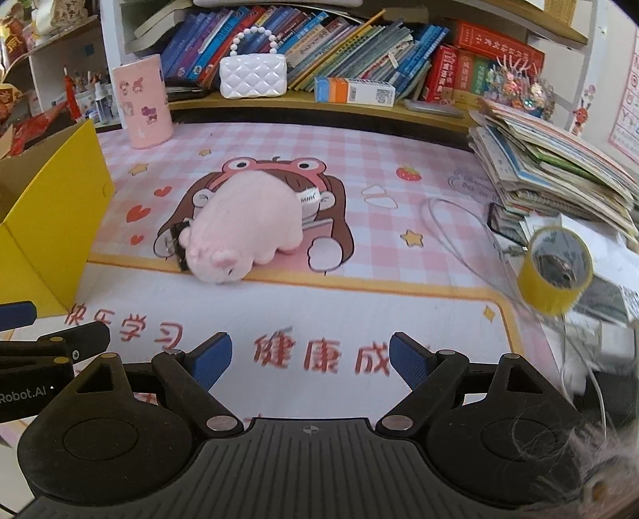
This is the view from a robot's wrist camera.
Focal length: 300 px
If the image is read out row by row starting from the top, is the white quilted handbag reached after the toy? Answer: no
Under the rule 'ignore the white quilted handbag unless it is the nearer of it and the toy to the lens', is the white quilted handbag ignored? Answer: yes
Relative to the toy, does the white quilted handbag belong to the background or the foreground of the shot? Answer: the background
